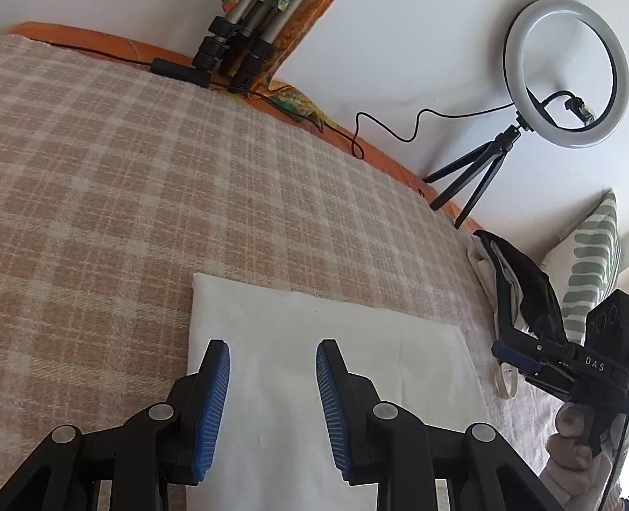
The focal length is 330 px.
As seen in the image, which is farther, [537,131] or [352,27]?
[537,131]

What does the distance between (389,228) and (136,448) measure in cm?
33.5

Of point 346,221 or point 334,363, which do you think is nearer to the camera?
point 334,363

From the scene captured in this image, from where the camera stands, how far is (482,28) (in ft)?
1.127

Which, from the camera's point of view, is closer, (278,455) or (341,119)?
(278,455)

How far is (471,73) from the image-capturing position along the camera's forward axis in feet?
1.338

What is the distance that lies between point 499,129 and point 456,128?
0.308 feet

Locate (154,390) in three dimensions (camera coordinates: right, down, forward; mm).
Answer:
(-73, 63, 132)

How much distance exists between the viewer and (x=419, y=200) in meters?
0.479

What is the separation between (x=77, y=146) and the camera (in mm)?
174

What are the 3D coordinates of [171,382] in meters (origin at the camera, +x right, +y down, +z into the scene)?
(-0.067, 0.061, 0.140)

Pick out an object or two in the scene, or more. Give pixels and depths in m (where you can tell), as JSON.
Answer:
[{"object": "white folded garment", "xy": [321, 333]}, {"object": "patterned pillow", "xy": [592, 262]}, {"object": "folded tripod", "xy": [247, 36], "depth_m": 0.298}, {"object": "beige plaid bed cover", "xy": [37, 229], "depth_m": 0.132}]

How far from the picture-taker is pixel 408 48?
373mm

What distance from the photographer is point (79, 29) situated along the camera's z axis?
0.246 metres

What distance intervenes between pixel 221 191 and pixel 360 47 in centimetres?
29.4

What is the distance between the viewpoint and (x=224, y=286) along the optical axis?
0.583 feet

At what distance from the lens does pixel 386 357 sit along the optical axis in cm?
22.4

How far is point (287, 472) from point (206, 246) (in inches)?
5.49
